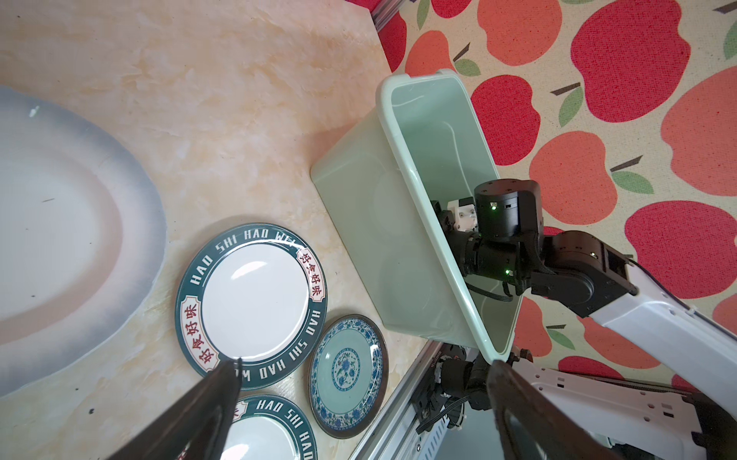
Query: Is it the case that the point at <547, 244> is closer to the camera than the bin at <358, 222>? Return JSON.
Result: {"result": true}
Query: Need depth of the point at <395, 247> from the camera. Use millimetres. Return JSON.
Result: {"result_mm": 355}
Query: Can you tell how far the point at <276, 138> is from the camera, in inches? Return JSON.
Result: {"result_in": 15.4}
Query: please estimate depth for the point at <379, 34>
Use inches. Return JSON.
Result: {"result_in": 28.3}
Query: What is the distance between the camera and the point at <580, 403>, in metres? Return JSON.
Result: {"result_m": 0.350}
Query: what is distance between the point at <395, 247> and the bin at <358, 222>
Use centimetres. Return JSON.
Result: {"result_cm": 6.9}
